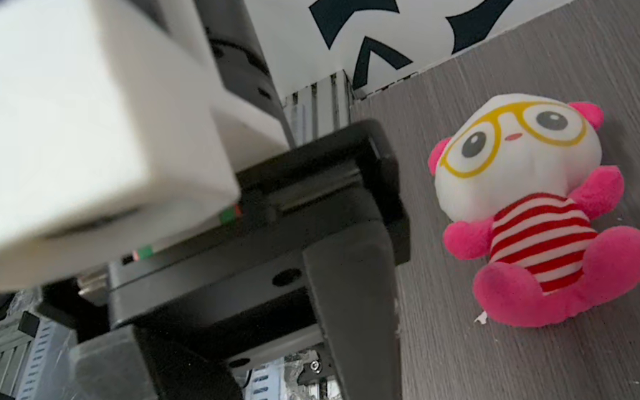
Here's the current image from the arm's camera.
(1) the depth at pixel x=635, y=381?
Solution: The depth is 31.3 centimetres.
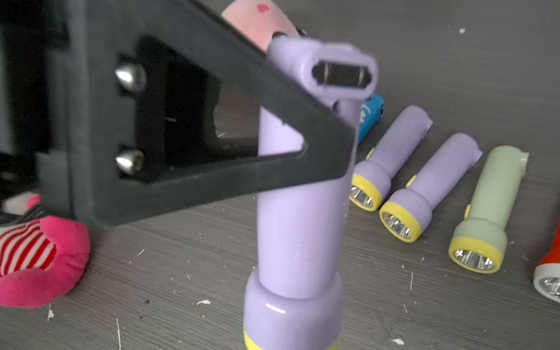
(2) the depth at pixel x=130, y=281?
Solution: The depth is 41.5 centimetres.
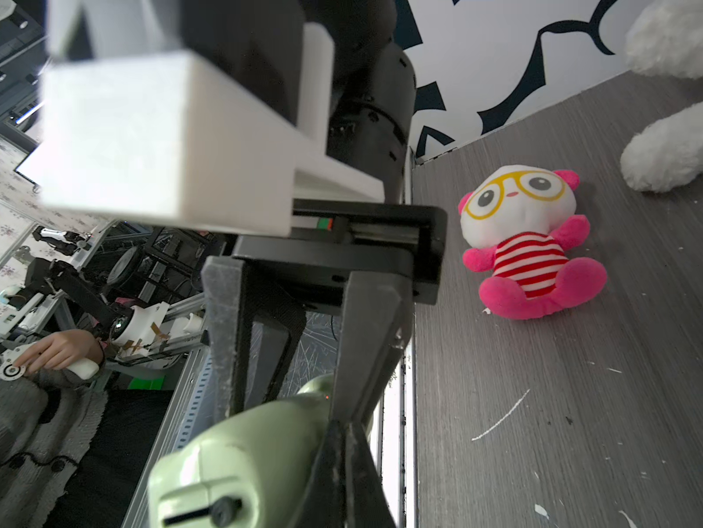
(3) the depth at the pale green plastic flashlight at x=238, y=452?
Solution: The depth is 8.0 centimetres.
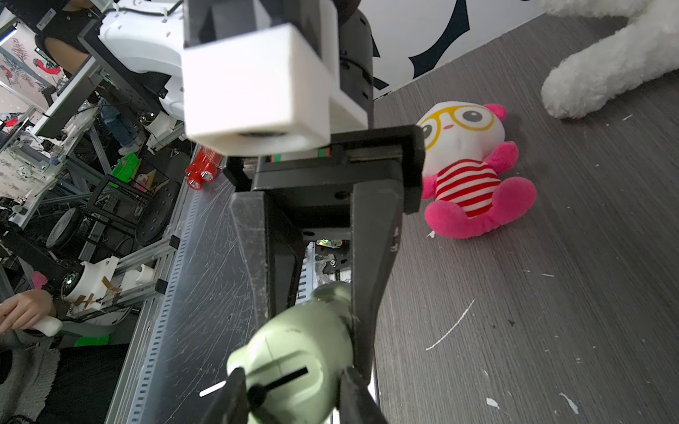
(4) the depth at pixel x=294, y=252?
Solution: The depth is 17.2 centimetres.
